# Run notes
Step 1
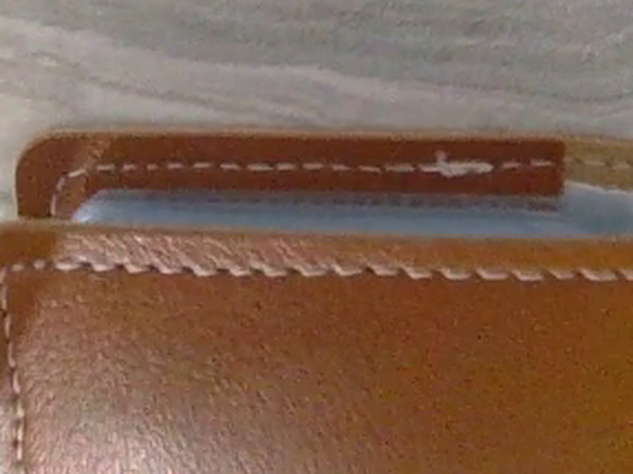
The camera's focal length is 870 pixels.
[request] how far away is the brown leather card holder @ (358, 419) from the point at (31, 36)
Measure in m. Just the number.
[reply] 0.050
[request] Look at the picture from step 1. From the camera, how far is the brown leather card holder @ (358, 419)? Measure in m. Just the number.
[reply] 0.083
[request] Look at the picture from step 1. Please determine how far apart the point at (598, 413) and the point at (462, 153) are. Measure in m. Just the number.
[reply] 0.028
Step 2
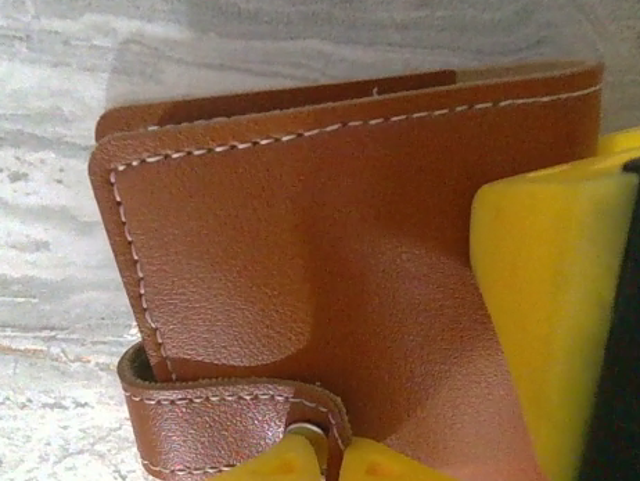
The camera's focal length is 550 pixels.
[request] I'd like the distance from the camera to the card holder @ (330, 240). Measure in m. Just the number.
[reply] 0.081
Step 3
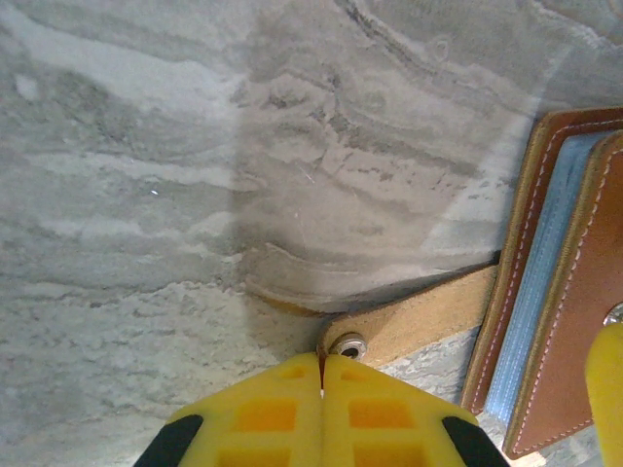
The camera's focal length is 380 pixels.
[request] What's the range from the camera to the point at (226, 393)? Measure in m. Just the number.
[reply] 0.070
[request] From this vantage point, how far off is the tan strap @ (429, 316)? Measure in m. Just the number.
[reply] 0.103
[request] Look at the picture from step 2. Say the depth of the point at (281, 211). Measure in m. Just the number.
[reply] 0.079
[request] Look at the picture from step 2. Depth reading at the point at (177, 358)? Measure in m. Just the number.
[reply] 0.087
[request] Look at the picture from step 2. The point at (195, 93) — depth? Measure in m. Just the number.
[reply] 0.087
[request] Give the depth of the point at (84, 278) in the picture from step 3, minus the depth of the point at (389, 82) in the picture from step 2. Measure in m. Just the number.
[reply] -0.027
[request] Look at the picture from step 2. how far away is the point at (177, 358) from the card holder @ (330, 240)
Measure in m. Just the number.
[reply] 0.031
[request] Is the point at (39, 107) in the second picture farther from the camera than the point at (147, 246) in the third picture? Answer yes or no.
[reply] Yes.
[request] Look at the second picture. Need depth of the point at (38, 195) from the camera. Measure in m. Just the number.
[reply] 0.091
